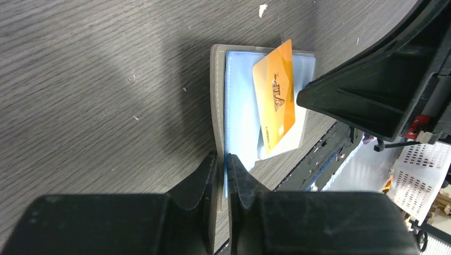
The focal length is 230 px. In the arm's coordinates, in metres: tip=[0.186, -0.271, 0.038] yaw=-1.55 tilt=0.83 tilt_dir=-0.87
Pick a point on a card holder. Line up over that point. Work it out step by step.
Card holder: at (239, 90)
Going straight down, the gripper lands at: (197, 142)
Error right in the picture ≈ 0.029 m
Error up in the picture ≈ 0.036 m
Picture right, in the arm's axes = (cos(yaw), sin(yaw)) = (cos(-1.55), sin(-1.55)) = (0.021, -1.000)
Picture up, in the arm's axes = (-sin(yaw), cos(yaw)) = (1.000, 0.021)
Move = error right × picture right + error up × picture up = 0.029 × (0.021, -1.000) + 0.036 × (1.000, 0.021) = (0.037, -0.028) m
Target = tip + move = (0.186, -0.271) + (0.037, -0.028) = (0.223, -0.299) m
Length of the move = √(0.037² + (-0.028)²) = 0.046 m
Already lined up (within 0.02 m)? 0.046 ≥ 0.02, so no
